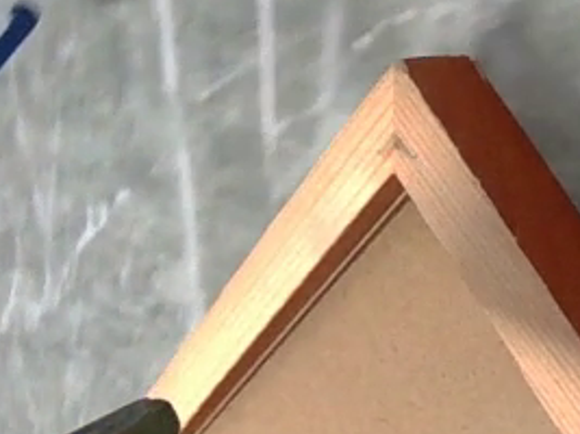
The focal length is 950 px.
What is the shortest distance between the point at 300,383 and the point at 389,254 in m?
0.048

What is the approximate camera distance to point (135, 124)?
0.889ft

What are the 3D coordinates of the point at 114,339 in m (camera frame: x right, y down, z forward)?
(-0.053, 0.039, 0.307)

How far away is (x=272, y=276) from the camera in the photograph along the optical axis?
0.204 m

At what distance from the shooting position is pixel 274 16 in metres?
0.216

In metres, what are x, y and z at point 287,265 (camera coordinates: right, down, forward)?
(0.000, 0.010, 0.198)

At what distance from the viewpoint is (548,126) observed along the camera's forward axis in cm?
16.2

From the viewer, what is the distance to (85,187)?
301 millimetres

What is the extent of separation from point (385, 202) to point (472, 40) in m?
0.034

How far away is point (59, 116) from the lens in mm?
304

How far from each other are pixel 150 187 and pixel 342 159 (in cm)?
10.6

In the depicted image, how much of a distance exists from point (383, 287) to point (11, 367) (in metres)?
0.223

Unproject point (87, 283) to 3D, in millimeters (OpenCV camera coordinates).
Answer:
(-61, 21, 313)

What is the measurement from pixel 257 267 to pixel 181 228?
0.061 metres

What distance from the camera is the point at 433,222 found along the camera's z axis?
0.161 metres

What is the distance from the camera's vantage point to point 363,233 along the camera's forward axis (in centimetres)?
18.6

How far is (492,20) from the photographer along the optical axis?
0.552 feet
